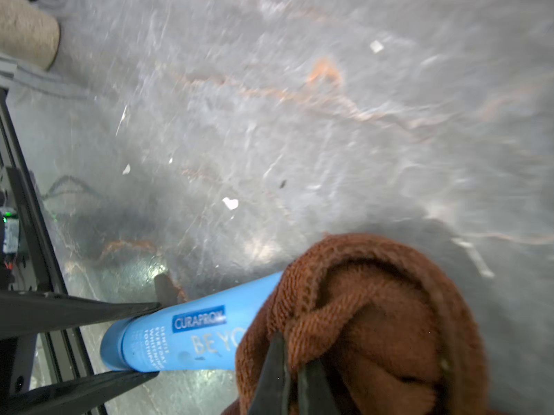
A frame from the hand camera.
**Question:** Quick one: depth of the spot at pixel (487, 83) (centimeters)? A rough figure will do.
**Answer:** It's about 8 centimeters away.

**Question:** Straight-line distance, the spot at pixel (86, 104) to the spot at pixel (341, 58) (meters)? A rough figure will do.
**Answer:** approx 0.27 meters

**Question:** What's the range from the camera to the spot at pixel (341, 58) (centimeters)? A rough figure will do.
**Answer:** Roughly 11 centimeters.

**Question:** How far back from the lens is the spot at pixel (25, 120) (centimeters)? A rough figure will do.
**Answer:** It's 35 centimeters away.

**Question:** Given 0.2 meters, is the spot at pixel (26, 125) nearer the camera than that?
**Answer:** no

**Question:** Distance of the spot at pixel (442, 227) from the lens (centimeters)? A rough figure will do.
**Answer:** It's about 8 centimeters away.

